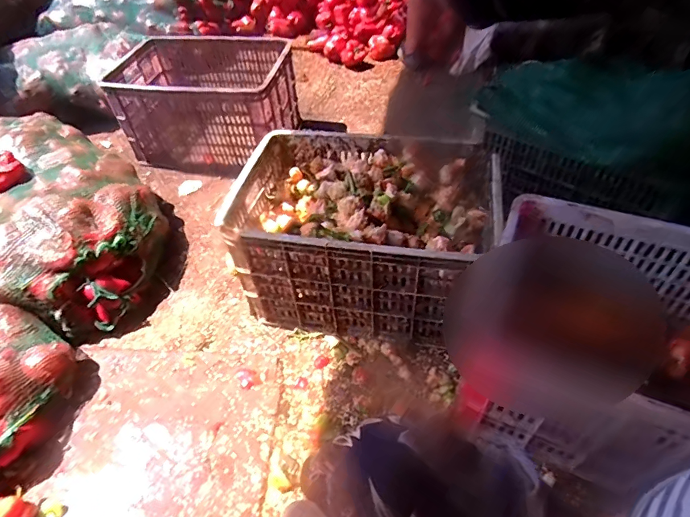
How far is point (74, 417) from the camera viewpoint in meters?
0.87

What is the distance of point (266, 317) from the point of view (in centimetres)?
98.1

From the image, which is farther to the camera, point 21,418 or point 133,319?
point 133,319

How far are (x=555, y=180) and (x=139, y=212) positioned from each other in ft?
3.38

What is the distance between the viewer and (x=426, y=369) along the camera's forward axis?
0.90 metres

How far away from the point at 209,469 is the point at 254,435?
9.4cm

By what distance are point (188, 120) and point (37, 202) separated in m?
0.51

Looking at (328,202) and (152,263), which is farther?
(152,263)

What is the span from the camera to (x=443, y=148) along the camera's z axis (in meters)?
0.96

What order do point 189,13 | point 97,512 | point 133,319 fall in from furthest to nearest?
point 189,13 > point 133,319 > point 97,512

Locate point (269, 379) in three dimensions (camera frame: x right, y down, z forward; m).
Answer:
(-0.156, 0.250, 0.895)

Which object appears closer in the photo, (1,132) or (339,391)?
(339,391)

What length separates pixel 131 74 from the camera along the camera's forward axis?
4.835 ft

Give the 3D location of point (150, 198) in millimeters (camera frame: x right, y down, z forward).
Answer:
(-533, -163, 1185)

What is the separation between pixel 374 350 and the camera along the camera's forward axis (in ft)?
3.05

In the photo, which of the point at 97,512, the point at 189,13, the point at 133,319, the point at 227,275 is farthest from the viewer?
the point at 189,13

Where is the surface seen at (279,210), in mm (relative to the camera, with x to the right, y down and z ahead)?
(-152, -110, 1003)

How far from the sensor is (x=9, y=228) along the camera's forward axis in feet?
3.12

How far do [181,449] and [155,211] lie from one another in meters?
0.63

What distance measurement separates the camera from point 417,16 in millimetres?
1939

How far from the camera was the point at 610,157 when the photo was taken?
0.92 meters

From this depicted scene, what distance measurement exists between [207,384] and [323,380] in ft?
0.79

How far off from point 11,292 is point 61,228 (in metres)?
0.17
